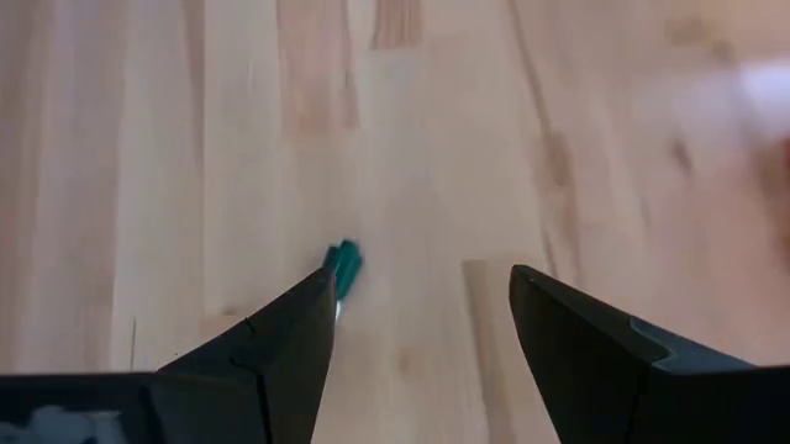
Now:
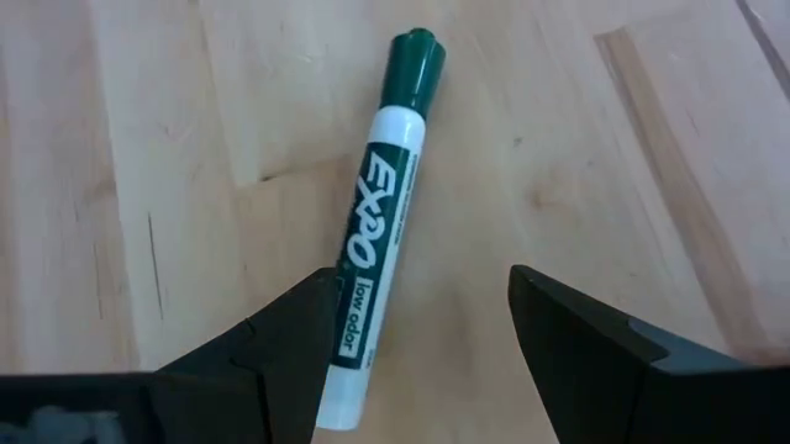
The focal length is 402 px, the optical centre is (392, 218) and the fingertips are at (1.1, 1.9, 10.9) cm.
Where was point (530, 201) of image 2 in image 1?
[399, 363]
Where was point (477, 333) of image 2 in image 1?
out of view
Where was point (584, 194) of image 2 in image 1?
[434, 366]
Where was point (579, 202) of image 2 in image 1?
[429, 371]
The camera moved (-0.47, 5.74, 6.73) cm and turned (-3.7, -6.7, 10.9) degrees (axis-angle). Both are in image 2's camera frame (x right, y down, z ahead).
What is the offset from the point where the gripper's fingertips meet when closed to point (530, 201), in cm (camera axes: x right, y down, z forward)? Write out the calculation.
In image 1: (399, 363)
Lens distortion: small
Without the rotation = (399, 363) rotated by (3.7, 6.7, -10.9) degrees = (470, 328)
Disparity in y = 328 - 201 = 127 px
Pixels from centre = 328 - 218 = 110 px
Depth = (focal length × move down - pixels from centre × move ahead) / disparity = (402 × 5.74 - 110 × 6.73) / 127 = (2307.48 - 740.3) / 127 = 1567.18 / 127 = 12.3 cm
Right of the camera = (x - centre x) × depth / focal length = (530 - 392) × 12.3 / 402 = 4.2 cm
Down from the camera = (y - centre y) × depth / focal length = (201 - 218) × 12.3 / 402 = -0.5 cm
Offset = (right, down, depth) - fingertips = (4.2, -0.5, 12.3) - (1.1, 1.9, 10.9) = (3.1, -2.4, 1.4) cm
Between the fingers? no
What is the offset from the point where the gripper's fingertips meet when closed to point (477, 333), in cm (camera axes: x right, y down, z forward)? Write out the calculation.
In image 1: out of view, so can't triangulate
Depth ≈ 11.6 cm
Right of the camera = (x - centre x) × depth / focal length = (477 - 392) × 11.6 / 402 = 2.5 cm
Down from the camera = (y - centre y) × depth / focal length = (333 - 218) × 11.6 / 402 = 3.3 cm
Offset = (right, down, depth) - fingertips = (2.5, 3.3, 11.6) - (1.1, 1.9, 10.9) = (1.4, 1.4, 0.7) cm
Between the fingers? maybe
